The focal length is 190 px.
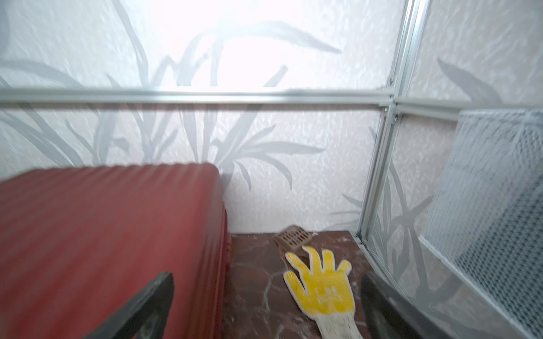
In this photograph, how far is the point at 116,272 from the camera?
0.186 metres

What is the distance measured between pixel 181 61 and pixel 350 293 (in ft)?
2.047

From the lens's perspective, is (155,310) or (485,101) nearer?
(155,310)

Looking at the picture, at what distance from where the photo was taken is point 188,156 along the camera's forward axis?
53.6 cm

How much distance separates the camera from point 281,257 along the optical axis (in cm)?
51.6

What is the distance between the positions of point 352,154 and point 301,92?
237mm

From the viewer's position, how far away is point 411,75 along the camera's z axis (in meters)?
0.438

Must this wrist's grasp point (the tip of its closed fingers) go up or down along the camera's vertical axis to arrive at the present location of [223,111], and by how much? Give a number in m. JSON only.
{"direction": "up", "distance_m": 0.194}

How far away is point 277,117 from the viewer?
20.06 inches

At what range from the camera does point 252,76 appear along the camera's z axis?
1.540ft

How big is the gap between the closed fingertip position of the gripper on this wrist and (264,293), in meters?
0.391

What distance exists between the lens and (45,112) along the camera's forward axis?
47.7 cm

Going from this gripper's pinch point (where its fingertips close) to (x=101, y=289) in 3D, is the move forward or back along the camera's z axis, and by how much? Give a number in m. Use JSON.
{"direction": "forward", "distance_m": 0.074}

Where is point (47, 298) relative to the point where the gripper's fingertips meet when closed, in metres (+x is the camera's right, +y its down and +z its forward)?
(-0.186, 0.051, 0.067)

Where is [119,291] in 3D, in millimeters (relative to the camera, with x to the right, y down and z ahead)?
(-129, 100, 169)

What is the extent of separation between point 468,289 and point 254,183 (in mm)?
485

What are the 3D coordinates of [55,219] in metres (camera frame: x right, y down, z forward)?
(-0.285, 0.061, 0.258)

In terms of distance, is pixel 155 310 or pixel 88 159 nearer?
pixel 155 310

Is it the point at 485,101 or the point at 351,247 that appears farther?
the point at 351,247

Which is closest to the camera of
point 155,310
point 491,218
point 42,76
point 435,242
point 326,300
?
point 155,310

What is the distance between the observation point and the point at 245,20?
0.429 meters

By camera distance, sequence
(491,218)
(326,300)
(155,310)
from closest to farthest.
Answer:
(155,310)
(491,218)
(326,300)

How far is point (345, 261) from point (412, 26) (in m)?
0.531

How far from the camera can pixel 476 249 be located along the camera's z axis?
227 mm

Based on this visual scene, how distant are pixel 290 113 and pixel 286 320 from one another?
1.437 feet

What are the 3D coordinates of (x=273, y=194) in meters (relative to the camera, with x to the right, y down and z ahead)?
(0.026, 0.069, 0.589)

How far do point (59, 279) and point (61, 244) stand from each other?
0.188 feet
